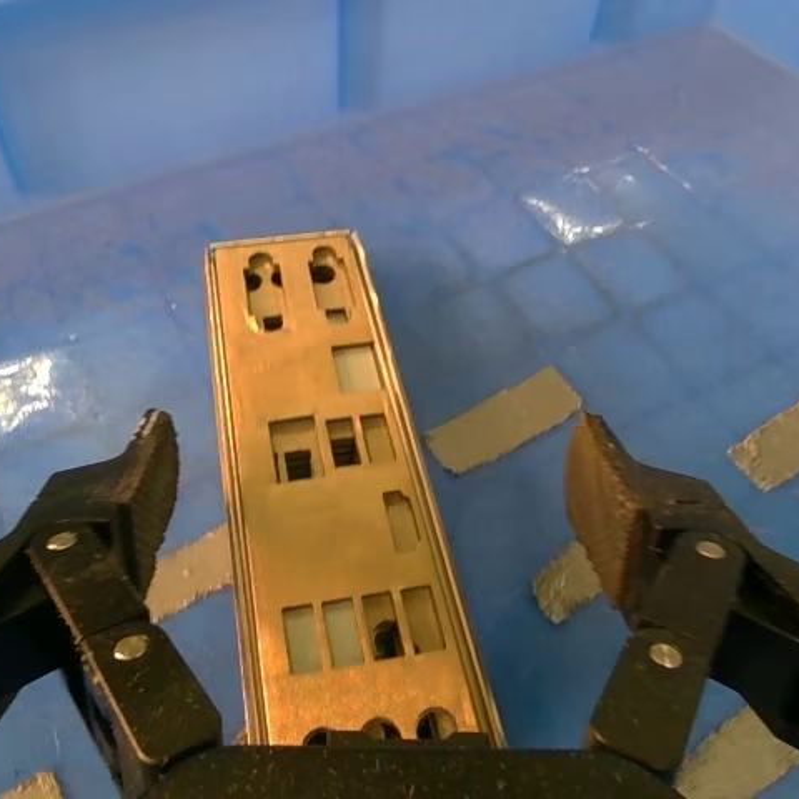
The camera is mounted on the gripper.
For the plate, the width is 0.05 meters.
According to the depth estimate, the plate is 0.16 meters from the camera.
